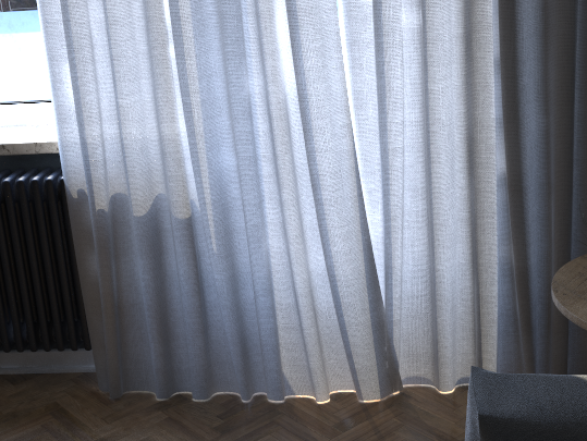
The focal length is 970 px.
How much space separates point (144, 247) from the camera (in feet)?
9.86

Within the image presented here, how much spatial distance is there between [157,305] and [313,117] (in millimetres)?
798

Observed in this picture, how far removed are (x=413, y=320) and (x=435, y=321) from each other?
8cm

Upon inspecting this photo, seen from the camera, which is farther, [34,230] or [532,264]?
[34,230]

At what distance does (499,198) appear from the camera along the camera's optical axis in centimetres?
290

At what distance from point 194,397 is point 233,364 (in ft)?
0.61

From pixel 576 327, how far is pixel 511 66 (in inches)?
33.9

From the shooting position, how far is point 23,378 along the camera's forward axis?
134 inches

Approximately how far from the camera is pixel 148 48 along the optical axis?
2832 mm

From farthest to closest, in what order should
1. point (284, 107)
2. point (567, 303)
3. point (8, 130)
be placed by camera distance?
1. point (8, 130)
2. point (284, 107)
3. point (567, 303)

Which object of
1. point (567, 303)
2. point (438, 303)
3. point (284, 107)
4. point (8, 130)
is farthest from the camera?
point (8, 130)

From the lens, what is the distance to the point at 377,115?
2.84 metres

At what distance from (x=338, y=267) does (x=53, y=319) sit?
3.20 feet

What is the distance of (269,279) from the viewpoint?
299 centimetres

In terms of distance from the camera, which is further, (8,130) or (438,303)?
(8,130)

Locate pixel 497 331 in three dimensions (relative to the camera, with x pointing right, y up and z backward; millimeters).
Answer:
(633, -345, -3003)

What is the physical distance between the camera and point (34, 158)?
3.18m

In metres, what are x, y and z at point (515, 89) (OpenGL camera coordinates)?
(0.64, 0.37, -2.73)

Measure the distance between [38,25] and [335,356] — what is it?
4.86 ft

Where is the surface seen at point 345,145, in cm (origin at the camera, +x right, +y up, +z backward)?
(16, 22, -285)

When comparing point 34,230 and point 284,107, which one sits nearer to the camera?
point 284,107

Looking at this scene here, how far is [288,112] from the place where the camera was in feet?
9.31

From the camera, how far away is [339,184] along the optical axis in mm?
2860
